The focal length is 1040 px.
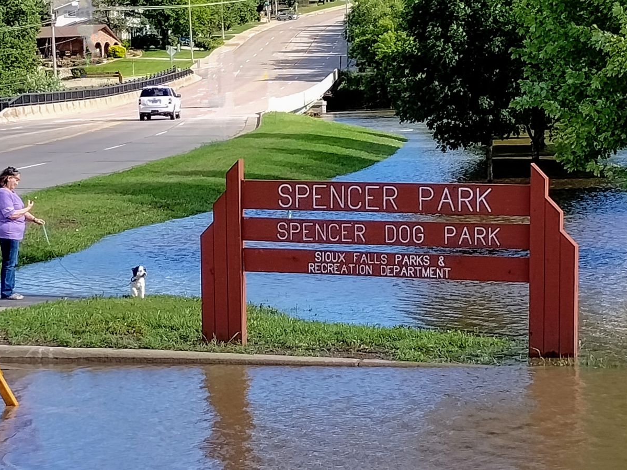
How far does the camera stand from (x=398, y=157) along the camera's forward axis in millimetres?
34894

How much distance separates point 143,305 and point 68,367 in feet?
5.88

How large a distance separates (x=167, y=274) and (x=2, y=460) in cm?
710

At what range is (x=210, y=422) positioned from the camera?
22.3 ft

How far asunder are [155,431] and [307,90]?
69.4 metres

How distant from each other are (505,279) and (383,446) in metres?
2.37

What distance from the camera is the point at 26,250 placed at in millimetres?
14740

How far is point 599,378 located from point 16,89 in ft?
247

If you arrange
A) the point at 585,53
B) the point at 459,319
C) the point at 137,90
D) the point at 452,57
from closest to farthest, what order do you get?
the point at 459,319 → the point at 585,53 → the point at 452,57 → the point at 137,90

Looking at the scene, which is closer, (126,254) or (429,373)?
(429,373)

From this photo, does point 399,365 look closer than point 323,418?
No

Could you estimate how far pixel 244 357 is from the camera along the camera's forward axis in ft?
27.2

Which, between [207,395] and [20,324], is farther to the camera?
[20,324]

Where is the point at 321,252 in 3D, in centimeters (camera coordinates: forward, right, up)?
(848, 7, -14)

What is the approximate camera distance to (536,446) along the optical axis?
6079mm

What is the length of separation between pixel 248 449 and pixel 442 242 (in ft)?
8.80

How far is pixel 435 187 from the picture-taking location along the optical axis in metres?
8.04

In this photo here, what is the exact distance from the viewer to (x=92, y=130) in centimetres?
4532

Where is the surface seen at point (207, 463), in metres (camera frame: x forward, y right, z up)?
(5.96, -0.60, -1.31)

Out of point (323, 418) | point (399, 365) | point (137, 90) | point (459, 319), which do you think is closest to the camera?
point (323, 418)

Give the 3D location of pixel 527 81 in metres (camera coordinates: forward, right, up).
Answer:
(14.75, 3.03, 2.17)

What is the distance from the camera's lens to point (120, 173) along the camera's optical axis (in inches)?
998

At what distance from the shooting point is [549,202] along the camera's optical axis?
786cm
